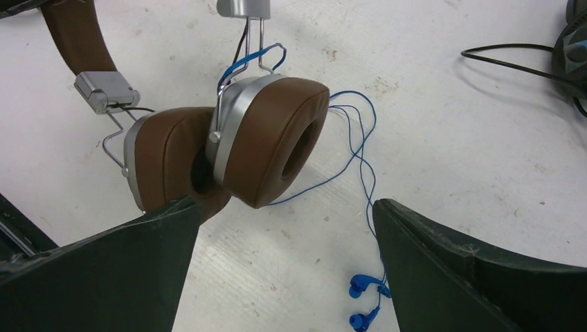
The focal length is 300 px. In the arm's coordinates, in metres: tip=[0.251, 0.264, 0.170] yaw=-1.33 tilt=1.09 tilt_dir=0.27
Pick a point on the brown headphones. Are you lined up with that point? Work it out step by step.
Brown headphones: at (212, 153)
Spot straight below the gripper: (297, 217)
Offset right in the picture ~ -0.042 m
Offset up in the picture ~ 0.028 m
Picture right, in the arm's axes = (cos(yaw), sin(yaw)) = (cos(-1.33), sin(-1.33)) = (0.238, -0.971)
Picture up, in the arm's axes = (-sin(yaw), cos(yaw)) = (0.971, 0.238)
Move = offset right * picture right + offset up * picture up = -0.042 * (0.238, -0.971) + 0.028 * (0.971, 0.238) = (0.017, 0.047) m
Goal = tip + move = (0.251, 0.264) + (0.017, 0.047) = (0.268, 0.311) m
Length of the move = sqrt(0.017**2 + 0.047**2) = 0.050 m
Lined up (within 0.02 m)? 0.050 >= 0.02, so no
